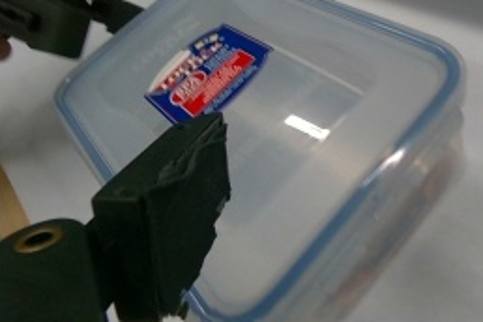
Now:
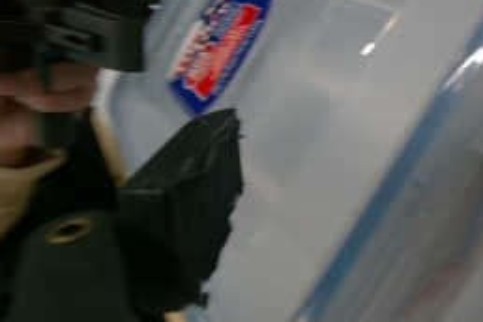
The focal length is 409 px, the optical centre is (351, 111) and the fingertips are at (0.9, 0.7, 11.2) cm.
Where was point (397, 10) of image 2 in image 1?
[366, 93]
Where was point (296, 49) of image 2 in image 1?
[283, 102]
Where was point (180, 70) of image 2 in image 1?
[165, 87]
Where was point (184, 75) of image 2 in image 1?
[171, 92]
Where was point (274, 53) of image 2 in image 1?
[263, 100]
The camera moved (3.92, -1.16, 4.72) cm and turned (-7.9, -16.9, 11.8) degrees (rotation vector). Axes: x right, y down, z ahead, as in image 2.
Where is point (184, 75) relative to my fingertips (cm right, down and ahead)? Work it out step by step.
Same point in image 1: (171, 92)
Lens distortion: small
Without the rotation = (171, 92) rotated by (7.9, 16.9, -11.8) degrees = (295, 62)
Disparity in x = 295 - 184 = 111 px
Pixels from centre = 295 - 351 = -56 px
Depth = (focal length * move right - pixels from centre * move ahead) / disparity = (409 * 3.92 - (-56) * 4.72) / 111 = (1603.28 - (-264.32)) / 111 = 1867.6 / 111 = 16.8 cm
Right of the camera = (x - centre x) * depth / focal length = (184 - 351) * 16.8 / 409 = -6.9 cm
Down from the camera = (y - centre y) * depth / focal length = (75 - 111) * 16.8 / 409 = -1.5 cm
Offset = (right, down, depth) - fingertips = (-6.9, -1.5, 16.8) - (0.9, 0.7, 11.2) = (-7.8, -2.2, 5.6) cm
If I closed now, would that point be between the fingertips? no
